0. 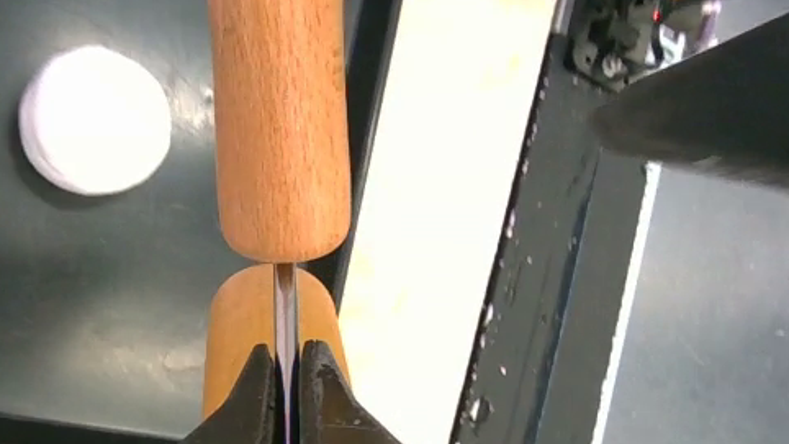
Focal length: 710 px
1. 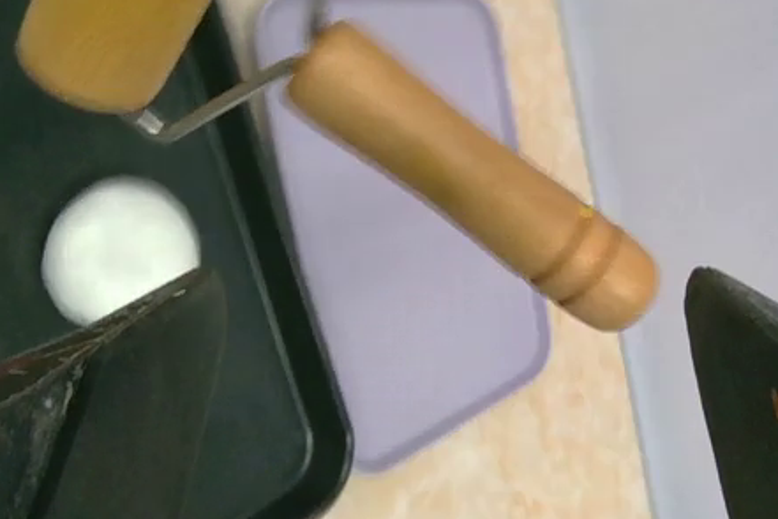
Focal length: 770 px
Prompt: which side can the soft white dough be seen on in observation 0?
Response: left

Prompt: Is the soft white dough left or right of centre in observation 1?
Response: left

